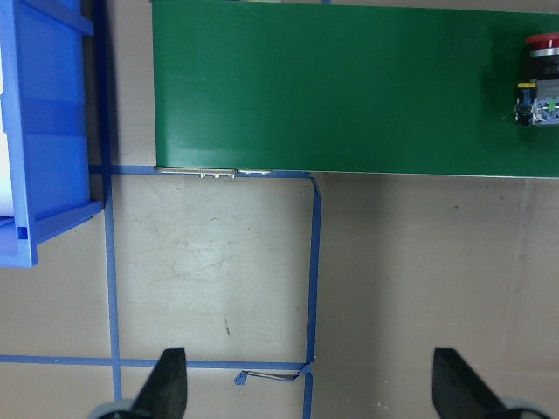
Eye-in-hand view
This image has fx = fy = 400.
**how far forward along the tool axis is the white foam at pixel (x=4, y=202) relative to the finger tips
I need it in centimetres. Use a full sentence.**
The gripper's remaining advance to be level with the white foam at pixel (x=4, y=202) is 27.8 cm.

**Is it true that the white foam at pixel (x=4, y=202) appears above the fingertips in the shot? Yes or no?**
Yes.

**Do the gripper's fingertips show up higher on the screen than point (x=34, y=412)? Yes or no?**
Yes.

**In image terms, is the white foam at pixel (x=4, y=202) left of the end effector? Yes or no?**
yes

